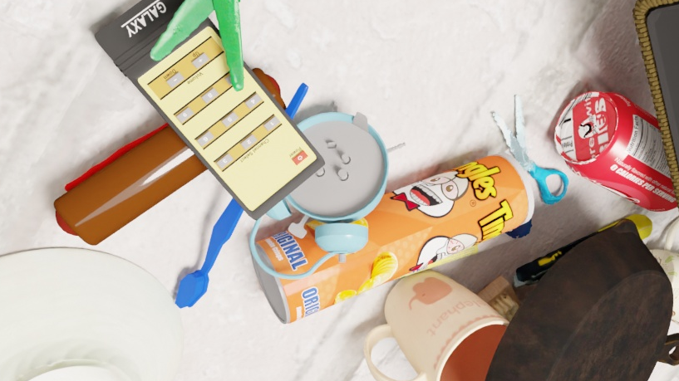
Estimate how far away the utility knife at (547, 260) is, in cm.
73.9
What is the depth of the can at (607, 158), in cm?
67.1
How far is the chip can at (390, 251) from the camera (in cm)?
57.7
